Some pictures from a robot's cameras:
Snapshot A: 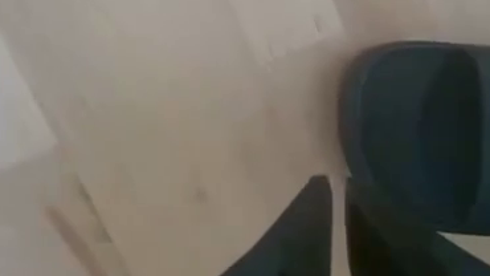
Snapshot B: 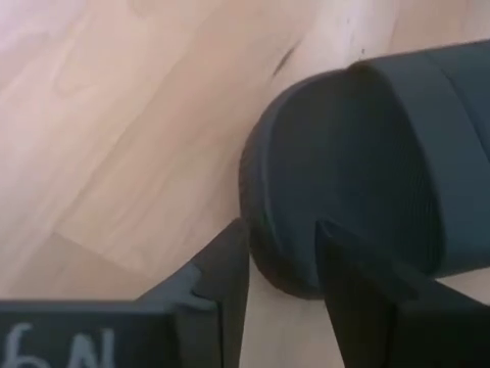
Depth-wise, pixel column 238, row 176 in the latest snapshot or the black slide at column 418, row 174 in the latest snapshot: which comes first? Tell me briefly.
The black slide at column 418, row 174 in the latest snapshot is the nearer one.
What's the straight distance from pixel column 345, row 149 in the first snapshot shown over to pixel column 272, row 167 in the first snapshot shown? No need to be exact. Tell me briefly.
Just about 4 centimetres.
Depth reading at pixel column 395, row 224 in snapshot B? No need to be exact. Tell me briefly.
Maybe 11 centimetres.
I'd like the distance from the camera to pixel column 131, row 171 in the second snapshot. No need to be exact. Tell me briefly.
Roughly 13 centimetres from the viewpoint.
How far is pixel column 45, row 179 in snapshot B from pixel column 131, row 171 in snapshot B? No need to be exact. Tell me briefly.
It's about 3 centimetres.
